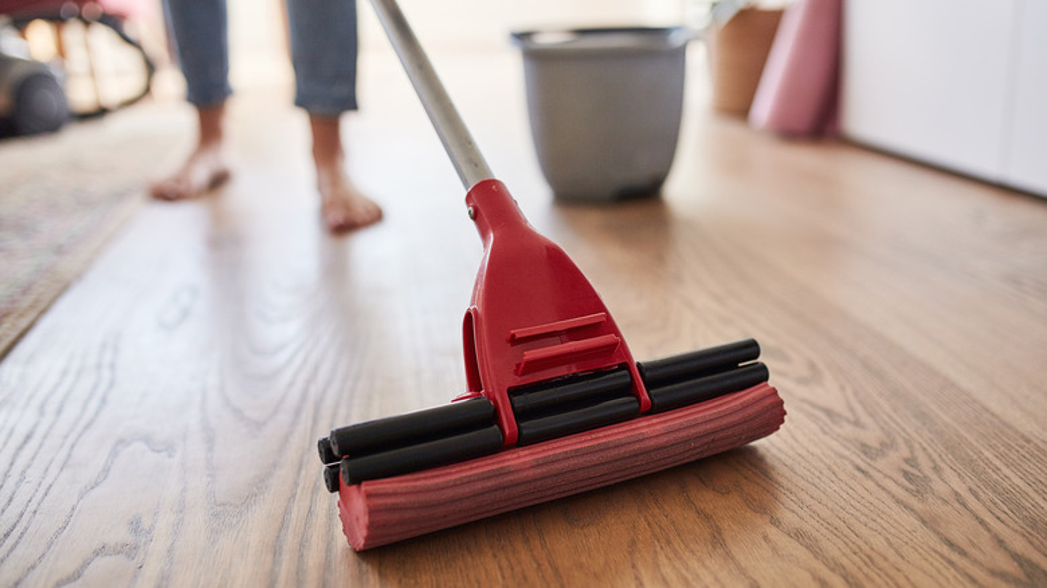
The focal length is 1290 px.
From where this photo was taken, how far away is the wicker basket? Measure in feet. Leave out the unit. 9.5
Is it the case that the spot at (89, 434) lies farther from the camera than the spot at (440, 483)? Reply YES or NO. YES
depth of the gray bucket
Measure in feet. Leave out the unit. 6.6
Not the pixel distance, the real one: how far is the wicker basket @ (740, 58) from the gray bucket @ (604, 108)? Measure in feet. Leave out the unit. 3.2
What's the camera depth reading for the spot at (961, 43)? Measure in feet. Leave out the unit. 7.0
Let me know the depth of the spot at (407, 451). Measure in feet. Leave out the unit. 3.8
